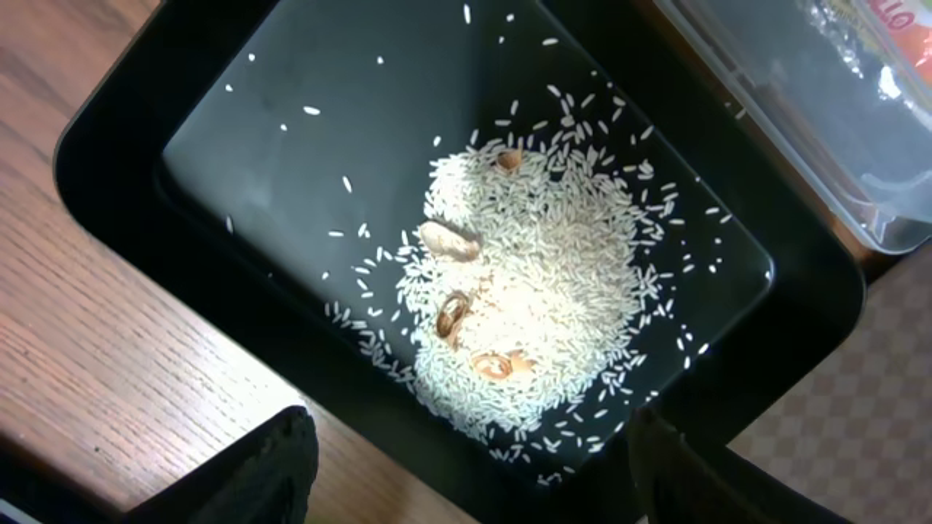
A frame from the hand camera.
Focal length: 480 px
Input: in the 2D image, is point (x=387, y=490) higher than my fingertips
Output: no
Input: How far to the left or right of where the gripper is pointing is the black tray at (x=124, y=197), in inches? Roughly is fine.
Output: left by 5 in
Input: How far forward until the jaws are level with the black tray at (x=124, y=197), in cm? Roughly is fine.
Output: 11 cm
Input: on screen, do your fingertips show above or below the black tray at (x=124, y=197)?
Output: below
